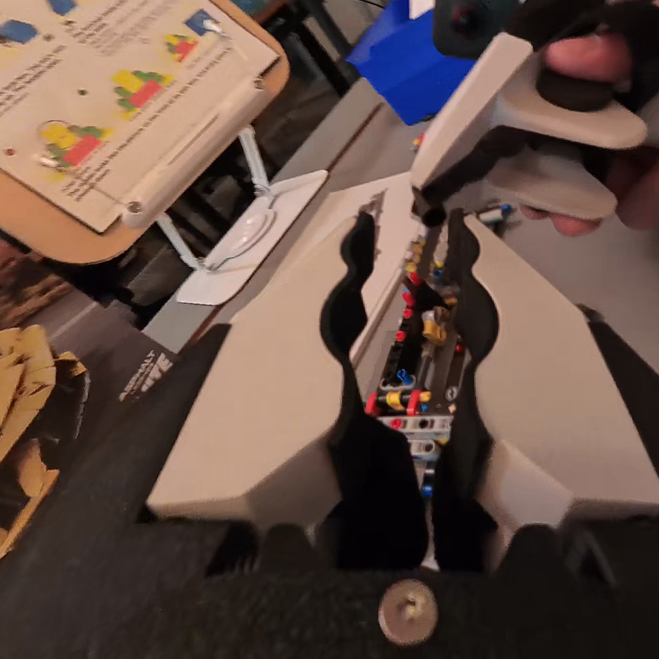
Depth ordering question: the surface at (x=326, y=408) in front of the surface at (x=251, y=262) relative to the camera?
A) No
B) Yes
B
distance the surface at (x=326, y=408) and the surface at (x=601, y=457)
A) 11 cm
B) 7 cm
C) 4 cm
C
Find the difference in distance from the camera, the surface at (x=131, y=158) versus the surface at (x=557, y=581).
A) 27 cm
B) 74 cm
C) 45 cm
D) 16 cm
C
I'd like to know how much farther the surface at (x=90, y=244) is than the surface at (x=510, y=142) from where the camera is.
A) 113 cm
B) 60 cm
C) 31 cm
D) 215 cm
C
